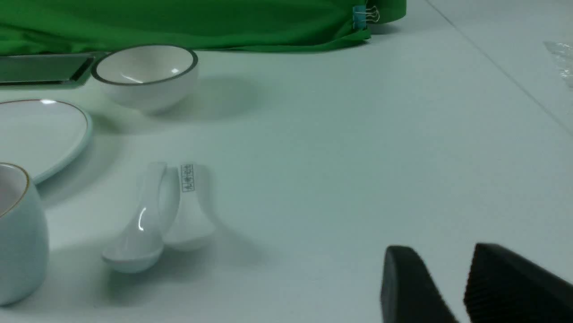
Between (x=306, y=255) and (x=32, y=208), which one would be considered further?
(x=306, y=255)

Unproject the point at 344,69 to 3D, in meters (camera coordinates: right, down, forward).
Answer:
(0.068, -0.136, 0.559)

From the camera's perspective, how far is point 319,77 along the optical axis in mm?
539

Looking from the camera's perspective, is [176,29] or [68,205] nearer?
[68,205]

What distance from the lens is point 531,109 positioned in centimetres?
45.9

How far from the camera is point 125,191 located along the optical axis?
35.6 cm

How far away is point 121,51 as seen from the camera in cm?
47.4

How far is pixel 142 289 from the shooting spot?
0.27 m

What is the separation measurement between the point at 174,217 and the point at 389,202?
0.577 feet

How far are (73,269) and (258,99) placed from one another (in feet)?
0.92

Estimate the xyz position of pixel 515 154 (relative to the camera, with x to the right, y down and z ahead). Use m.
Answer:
(0.212, -0.013, 0.391)

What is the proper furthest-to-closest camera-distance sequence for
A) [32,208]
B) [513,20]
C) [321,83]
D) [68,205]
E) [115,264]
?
[513,20] → [321,83] → [68,205] → [115,264] → [32,208]

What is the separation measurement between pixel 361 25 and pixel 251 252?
446 millimetres

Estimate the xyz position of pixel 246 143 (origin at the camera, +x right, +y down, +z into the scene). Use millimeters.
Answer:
(-49, -26, 414)

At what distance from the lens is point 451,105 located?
0.47 metres

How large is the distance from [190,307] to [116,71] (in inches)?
12.44

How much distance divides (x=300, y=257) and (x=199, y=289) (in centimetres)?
7.3

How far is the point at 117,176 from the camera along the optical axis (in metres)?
0.37

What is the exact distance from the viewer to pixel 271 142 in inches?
16.39

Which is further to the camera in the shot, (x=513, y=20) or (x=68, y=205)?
(x=513, y=20)

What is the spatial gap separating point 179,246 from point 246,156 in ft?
0.40

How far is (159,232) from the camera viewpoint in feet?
1.03

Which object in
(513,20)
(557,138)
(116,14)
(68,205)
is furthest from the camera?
(513,20)
